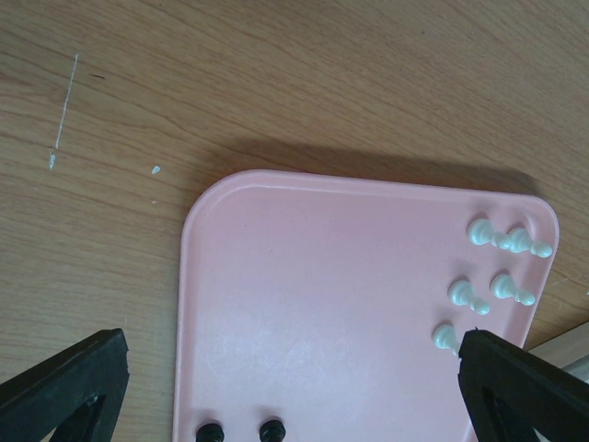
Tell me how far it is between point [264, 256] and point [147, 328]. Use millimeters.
Estimated: 68 mm.

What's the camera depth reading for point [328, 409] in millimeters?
224 mm.

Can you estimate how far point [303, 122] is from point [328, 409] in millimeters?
It comes to 173 mm.

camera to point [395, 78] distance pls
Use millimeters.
I'd say 175 mm.

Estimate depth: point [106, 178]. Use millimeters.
Looks like 154 mm.

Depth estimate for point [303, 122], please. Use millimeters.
Maybe 169 mm.

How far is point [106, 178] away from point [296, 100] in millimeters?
~91 mm

